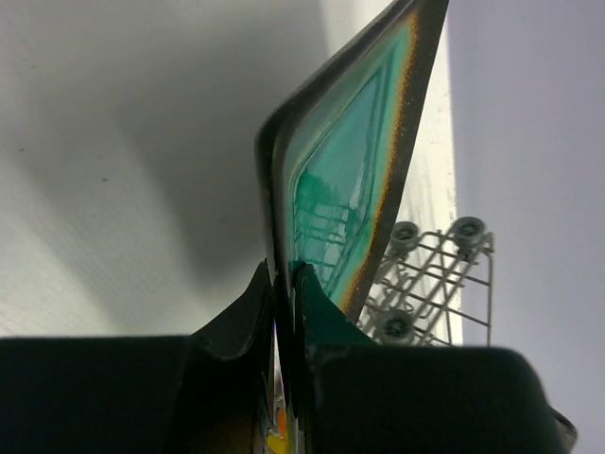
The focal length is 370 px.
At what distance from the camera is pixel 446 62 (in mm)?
398

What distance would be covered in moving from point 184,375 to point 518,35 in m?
0.451

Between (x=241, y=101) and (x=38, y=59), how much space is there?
10.4 cm

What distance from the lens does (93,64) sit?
0.167 metres

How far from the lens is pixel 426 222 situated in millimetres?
462

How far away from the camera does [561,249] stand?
49.8 centimetres

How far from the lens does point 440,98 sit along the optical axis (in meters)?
0.406

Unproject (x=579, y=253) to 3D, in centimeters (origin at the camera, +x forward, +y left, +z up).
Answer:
(48.4, -36.0, -3.1)

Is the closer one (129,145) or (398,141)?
(129,145)

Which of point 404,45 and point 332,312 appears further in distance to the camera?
point 404,45

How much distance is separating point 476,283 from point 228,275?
53.1 centimetres

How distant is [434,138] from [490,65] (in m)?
0.097

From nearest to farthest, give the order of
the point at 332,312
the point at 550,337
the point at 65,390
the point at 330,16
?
the point at 65,390
the point at 332,312
the point at 330,16
the point at 550,337

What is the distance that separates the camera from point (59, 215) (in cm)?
17.2

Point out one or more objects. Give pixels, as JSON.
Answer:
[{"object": "plate", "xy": [354, 161]}]

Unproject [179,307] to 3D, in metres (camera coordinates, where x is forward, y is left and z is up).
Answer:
(0.233, 0.082, -0.049)

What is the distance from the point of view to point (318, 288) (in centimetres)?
12.5

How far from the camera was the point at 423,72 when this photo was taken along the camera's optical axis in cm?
21.9
